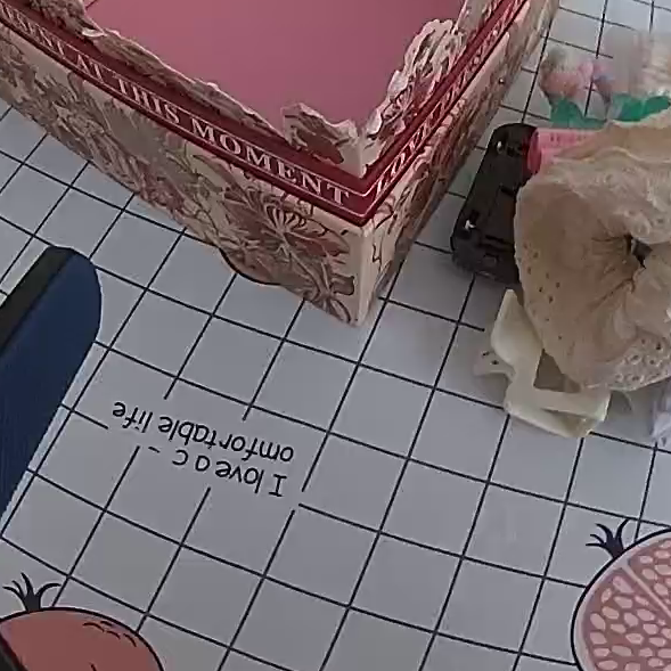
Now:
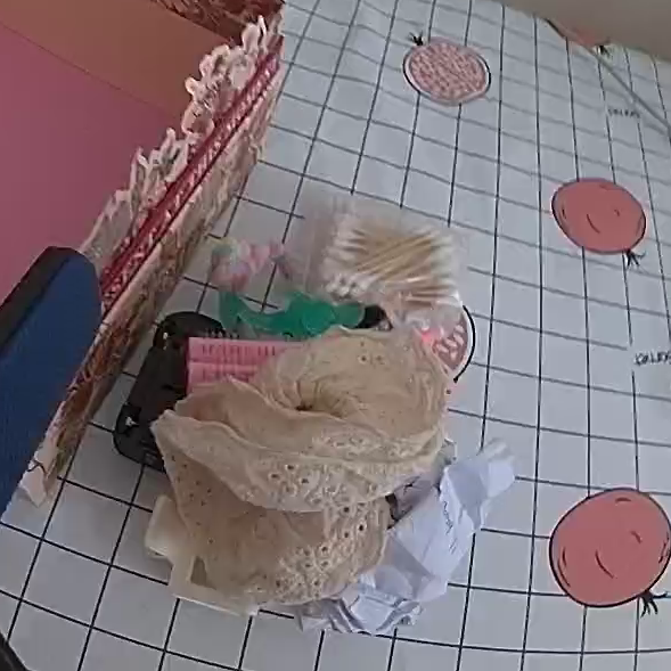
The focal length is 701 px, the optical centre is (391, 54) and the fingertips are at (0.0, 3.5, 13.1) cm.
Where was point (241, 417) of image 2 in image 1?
[636, 142]
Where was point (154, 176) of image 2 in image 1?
out of view
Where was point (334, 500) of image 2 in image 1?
out of view
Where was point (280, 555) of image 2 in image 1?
[668, 305]
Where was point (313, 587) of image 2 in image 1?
out of view
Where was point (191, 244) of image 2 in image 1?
[514, 66]
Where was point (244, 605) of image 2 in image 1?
[594, 406]
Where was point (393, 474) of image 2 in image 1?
out of view
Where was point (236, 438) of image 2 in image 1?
[636, 159]
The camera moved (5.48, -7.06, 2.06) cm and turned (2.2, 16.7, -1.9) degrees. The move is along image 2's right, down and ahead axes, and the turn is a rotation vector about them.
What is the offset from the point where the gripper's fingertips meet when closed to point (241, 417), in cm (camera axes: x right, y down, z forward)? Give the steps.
In image 1: (636, 142)
Lens distortion: too large to triangulate
Depth ≈ 18.1 cm
Right of the camera ≈ -4.4 cm
Down from the camera ≈ 10.5 cm
From the fingertips = (right, down, depth) − fingertips = (-4.4, 10.5, 18.1) − (0.0, 3.5, 13.1) = (-4.4, 7.0, 5.0) cm
Would the fingertips close on that exact spot? no
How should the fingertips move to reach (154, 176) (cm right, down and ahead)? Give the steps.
In image 1: out of view, so can't triangulate
Depth ≈ 23.5 cm
Right of the camera ≈ -8.4 cm
Down from the camera ≈ 4.3 cm
From the fingertips = (right, down, depth) − fingertips = (-8.4, 4.3, 23.5) − (0.0, 3.5, 13.1) = (-8.4, 0.8, 10.4) cm
Would the fingertips close on that exact spot? no
